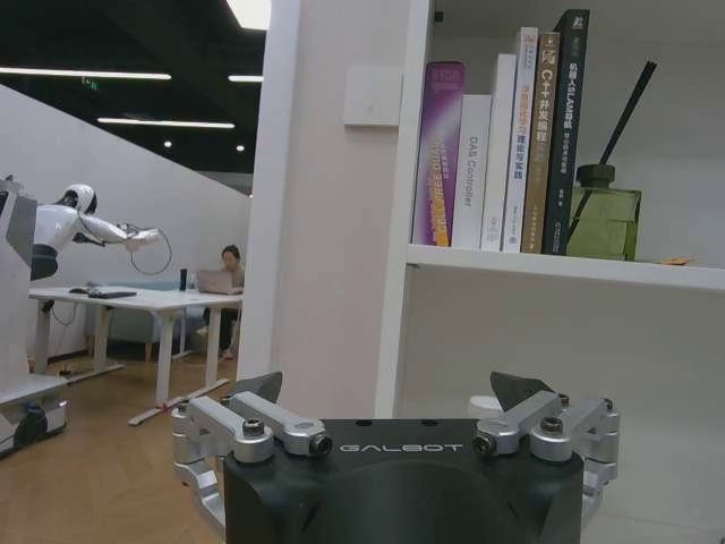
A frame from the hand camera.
Comparing how far the surface at 360,372 and the surface at 491,121 are from the camera, the nearer is the surface at 491,121.
Comparing how far the diffuser bottle at 603,214 and the surface at 151,205 are from the camera, the nearer is the diffuser bottle at 603,214.
Comparing how far the surface at 190,350 and the surface at 617,239 are from the camera, the nearer is the surface at 617,239.
distance from the diffuser bottle at 603,214 to the surface at 151,205 is roughly 4.83 meters
The camera sees the surface at 51,41 at a depth of 5.50 meters.
The depth of the surface at 85,78 is 5.99 meters.
